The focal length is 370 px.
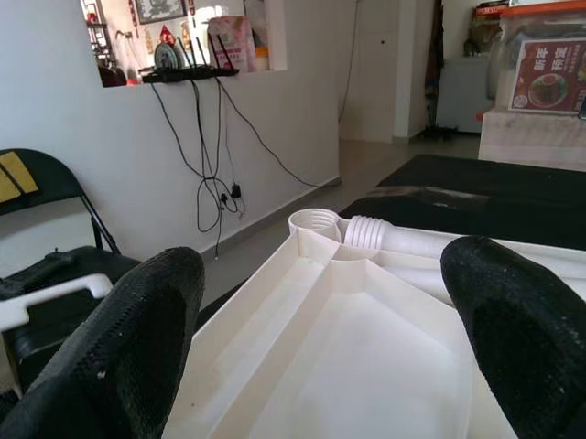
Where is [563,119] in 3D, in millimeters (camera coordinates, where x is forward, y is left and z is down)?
(992, -716, -258)

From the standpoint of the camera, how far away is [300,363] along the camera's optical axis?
217 mm

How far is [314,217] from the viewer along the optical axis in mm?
361

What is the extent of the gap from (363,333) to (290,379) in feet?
0.187

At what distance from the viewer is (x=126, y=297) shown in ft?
0.230

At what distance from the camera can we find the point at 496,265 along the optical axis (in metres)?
0.079

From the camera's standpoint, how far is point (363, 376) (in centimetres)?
20.4

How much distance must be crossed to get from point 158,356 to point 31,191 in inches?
47.77

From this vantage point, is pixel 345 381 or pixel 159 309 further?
pixel 345 381

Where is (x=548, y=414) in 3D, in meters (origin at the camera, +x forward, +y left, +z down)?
(0.065, -0.044, 0.035)

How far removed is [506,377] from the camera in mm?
73

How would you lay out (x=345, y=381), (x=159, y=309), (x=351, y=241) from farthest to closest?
(x=351, y=241) > (x=345, y=381) > (x=159, y=309)

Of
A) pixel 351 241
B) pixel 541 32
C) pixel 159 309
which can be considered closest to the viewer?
pixel 159 309

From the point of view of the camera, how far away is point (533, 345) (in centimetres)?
6.8

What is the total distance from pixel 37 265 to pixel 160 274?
3.862 feet

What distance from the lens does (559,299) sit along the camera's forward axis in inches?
2.61

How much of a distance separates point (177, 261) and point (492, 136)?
1.226 metres

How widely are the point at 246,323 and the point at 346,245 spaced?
107mm

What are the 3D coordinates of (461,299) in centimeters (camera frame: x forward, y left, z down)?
(8.8, -3.9, 2.0)

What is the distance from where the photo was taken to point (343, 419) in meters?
0.182

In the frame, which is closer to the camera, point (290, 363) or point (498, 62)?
point (290, 363)

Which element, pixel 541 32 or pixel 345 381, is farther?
pixel 541 32

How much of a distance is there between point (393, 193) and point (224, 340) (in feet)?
1.120
